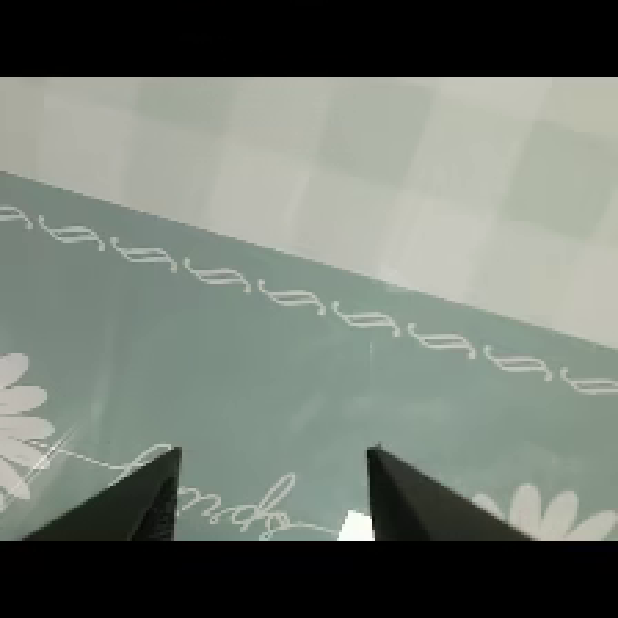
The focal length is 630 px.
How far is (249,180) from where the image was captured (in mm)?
272

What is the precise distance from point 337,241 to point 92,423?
0.155 metres

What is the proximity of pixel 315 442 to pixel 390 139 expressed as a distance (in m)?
0.144

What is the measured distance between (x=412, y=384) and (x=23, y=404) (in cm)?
19.6

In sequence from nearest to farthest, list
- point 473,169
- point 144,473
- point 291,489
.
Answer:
point 144,473
point 473,169
point 291,489

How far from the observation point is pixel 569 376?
0.281 meters

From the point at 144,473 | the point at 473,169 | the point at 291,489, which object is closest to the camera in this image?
the point at 144,473

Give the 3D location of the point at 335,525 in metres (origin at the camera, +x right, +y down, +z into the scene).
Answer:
(0.034, 0.093, 0.324)

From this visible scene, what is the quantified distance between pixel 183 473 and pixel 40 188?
6.08 inches

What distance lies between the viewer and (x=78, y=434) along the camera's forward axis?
0.328m

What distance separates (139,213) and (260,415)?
0.111 metres

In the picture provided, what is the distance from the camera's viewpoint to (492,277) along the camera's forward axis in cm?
27.1

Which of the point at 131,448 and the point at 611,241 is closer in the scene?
the point at 611,241

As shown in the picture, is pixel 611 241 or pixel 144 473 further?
pixel 611 241

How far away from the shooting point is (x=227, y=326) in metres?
0.296

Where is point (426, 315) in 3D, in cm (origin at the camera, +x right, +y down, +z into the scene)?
(7.0, -1.2, 28.1)

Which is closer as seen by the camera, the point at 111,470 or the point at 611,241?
the point at 611,241

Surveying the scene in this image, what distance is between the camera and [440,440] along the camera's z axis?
300 millimetres

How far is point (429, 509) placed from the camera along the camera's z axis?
0.147 meters

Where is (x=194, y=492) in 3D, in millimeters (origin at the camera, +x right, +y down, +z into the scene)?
(-38, 77, 329)

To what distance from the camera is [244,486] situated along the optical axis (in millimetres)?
324

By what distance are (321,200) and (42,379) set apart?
165 millimetres

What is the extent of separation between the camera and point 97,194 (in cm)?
28.4
